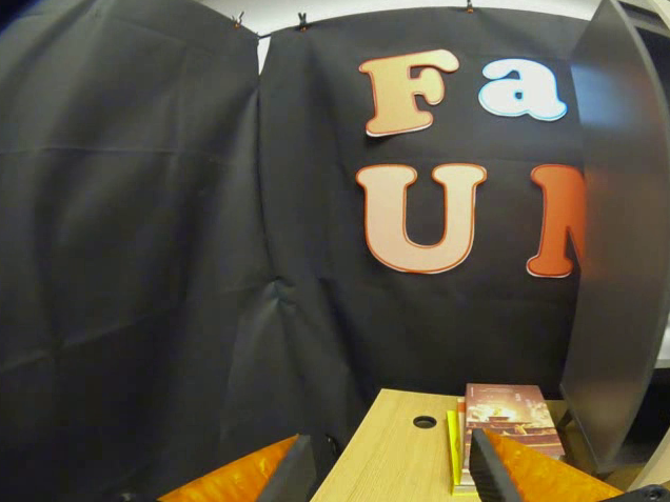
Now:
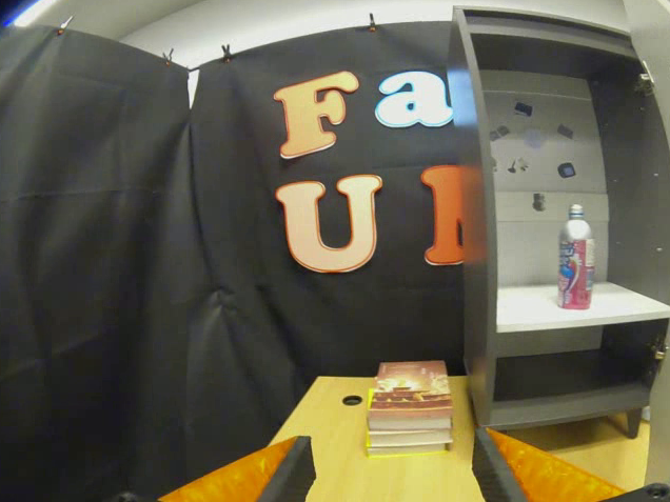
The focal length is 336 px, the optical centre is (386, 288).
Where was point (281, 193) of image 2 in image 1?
[364, 175]
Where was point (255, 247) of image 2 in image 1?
[323, 235]
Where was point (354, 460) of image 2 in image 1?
[435, 499]
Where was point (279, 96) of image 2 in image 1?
[366, 68]
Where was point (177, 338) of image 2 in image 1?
[223, 334]
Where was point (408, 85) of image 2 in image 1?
[515, 73]
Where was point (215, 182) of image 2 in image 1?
[285, 156]
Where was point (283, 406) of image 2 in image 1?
[337, 420]
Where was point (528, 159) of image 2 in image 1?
hidden
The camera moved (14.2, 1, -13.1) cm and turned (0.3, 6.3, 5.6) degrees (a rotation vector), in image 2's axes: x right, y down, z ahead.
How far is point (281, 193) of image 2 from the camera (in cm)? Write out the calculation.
Same point in image 1: (364, 175)
Lens distortion: too large to triangulate
Depth by eye ≈ 97.9 cm
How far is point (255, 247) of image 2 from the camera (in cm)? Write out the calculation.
Same point in image 1: (323, 235)
Lens distortion: too large to triangulate
Depth by eye ≈ 103.9 cm
